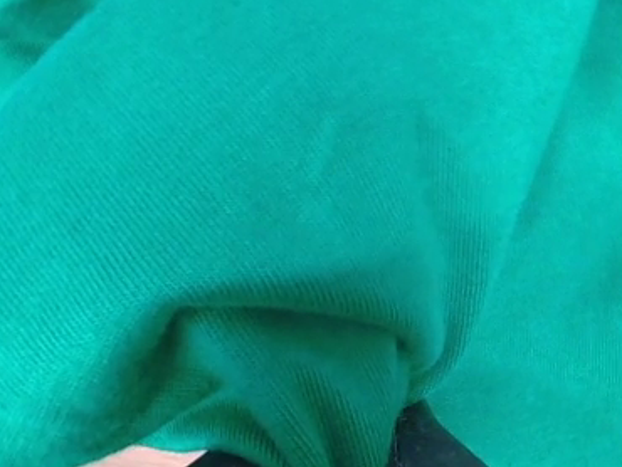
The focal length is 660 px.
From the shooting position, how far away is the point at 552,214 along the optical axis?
0.488 feet

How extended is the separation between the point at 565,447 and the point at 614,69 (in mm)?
92

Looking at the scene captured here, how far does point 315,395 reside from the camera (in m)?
0.094

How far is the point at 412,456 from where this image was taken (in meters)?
0.087

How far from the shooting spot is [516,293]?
15.1 cm

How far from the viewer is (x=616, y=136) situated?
150mm

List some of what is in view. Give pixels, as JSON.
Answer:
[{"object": "green t-shirt", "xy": [394, 178]}]

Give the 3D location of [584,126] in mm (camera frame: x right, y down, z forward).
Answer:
(63, -25, 148)

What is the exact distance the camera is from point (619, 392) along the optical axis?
0.509 ft

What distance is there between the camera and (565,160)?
14.8 cm

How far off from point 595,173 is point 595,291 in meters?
0.028

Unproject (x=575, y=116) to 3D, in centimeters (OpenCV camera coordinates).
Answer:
(6.0, -2.7, 14.7)

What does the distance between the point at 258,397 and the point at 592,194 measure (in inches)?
3.89

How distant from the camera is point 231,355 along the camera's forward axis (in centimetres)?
9.6
